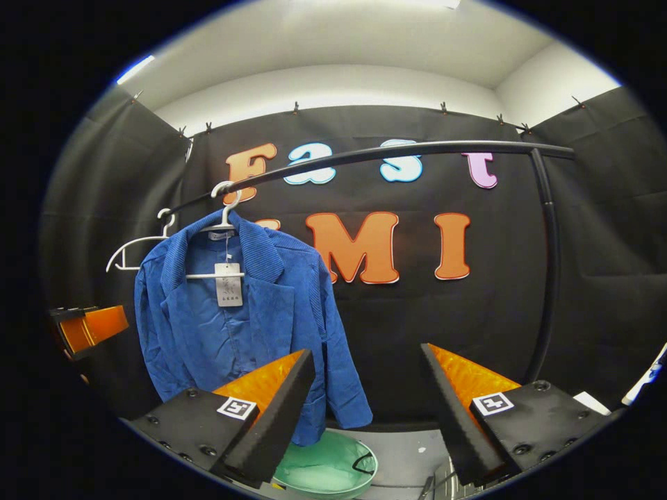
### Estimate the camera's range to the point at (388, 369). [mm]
866 millimeters from the camera.

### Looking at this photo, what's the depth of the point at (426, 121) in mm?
About 897 millimeters from the camera.

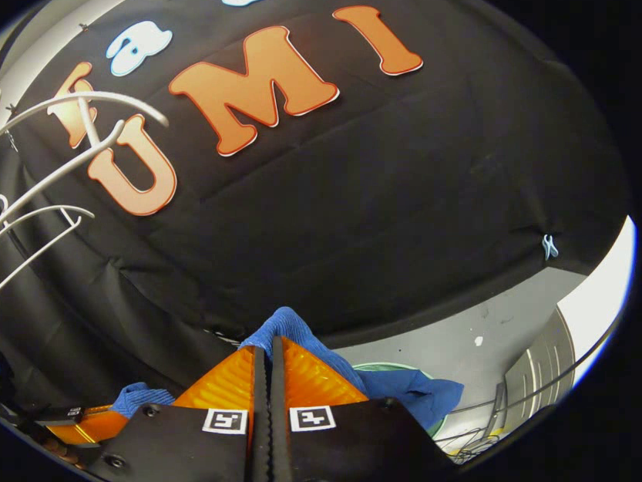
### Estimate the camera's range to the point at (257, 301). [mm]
866 millimeters from the camera.

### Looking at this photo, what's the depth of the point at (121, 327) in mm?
About 746 millimeters from the camera.

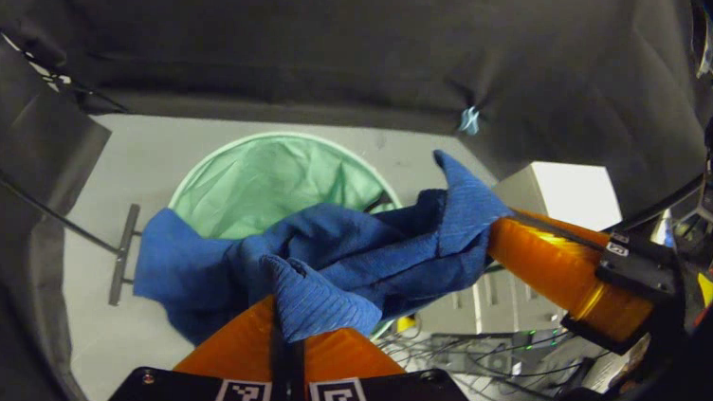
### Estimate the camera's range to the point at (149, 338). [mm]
548 millimeters from the camera.

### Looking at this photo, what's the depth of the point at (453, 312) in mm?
About 617 millimeters from the camera.

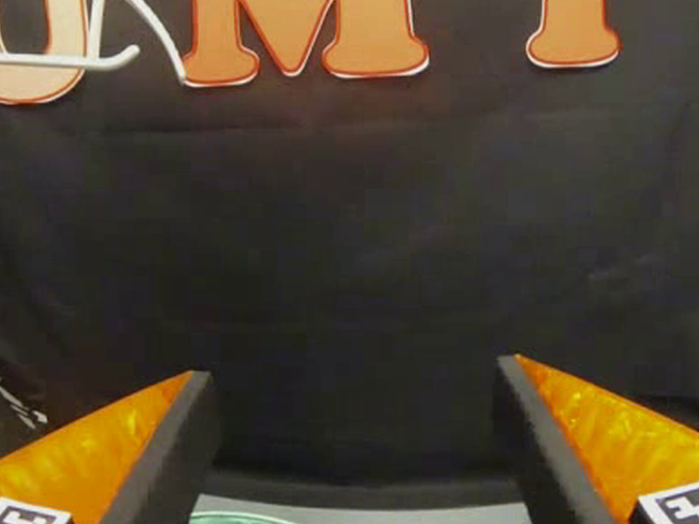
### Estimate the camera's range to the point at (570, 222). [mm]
925 millimeters from the camera.

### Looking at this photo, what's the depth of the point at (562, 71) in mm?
About 804 millimeters from the camera.

